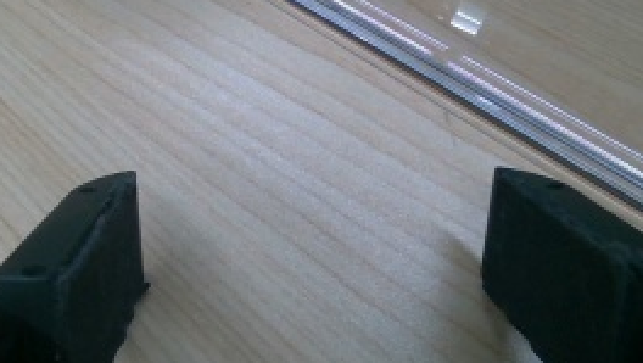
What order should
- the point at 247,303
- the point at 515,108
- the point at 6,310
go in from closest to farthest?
the point at 6,310
the point at 247,303
the point at 515,108

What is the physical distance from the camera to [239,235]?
111mm

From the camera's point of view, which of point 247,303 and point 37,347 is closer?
point 37,347

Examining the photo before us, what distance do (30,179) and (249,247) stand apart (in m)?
0.053

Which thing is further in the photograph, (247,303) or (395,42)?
(395,42)

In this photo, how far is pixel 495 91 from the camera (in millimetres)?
135

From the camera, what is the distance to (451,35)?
143mm

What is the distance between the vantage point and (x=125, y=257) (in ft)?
0.260

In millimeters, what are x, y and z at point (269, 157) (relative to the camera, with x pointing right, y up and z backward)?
(-12, 6, -121)

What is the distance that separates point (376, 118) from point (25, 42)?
0.094 metres

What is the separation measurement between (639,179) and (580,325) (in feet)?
0.221

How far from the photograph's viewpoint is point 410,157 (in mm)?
124

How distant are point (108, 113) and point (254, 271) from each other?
0.176 feet

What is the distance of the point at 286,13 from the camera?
143 mm

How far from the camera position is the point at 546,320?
8.0 cm

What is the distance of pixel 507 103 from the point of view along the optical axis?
5.26 inches

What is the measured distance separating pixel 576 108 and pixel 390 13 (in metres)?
0.052

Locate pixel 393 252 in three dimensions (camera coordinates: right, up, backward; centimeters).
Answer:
(1.5, -1.5, -11.3)

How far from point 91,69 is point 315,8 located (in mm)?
62

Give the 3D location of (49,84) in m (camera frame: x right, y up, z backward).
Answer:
(-0.068, 0.024, -0.126)

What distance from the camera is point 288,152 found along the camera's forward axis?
122 millimetres

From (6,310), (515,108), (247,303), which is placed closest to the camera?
(6,310)
